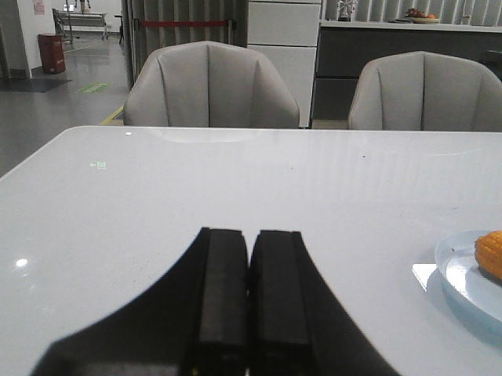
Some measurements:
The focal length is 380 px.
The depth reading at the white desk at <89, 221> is 19.4 inches.
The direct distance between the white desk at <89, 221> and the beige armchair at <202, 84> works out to 29.6 inches.
